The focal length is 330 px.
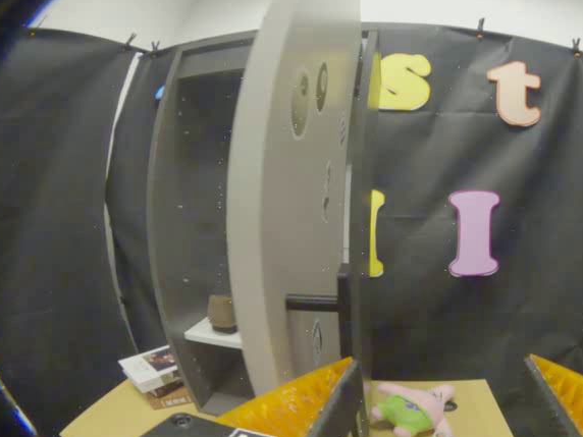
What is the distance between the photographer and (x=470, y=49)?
0.925 m

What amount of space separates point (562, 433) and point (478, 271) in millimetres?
1048

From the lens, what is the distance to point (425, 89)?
979mm

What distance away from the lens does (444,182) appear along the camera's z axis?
3.218ft

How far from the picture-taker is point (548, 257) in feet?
2.789

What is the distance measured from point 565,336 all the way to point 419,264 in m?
0.642

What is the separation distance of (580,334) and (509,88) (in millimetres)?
1083

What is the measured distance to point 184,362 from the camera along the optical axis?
64.7 cm

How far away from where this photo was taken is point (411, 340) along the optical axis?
102.1 centimetres

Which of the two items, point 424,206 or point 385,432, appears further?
point 424,206

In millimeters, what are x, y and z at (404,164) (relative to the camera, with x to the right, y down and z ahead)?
(347, -201, 1008)

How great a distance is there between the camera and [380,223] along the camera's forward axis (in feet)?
3.410

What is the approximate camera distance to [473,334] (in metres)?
0.953

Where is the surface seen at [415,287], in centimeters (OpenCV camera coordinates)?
(39.7, 26.2, 101.6)

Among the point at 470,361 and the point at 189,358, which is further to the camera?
the point at 470,361

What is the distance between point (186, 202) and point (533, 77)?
1165mm

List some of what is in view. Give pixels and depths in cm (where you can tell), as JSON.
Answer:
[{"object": "door", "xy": [296, 171]}, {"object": "books", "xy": [154, 372]}, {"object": "shelf", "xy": [211, 336], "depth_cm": 65.7}]
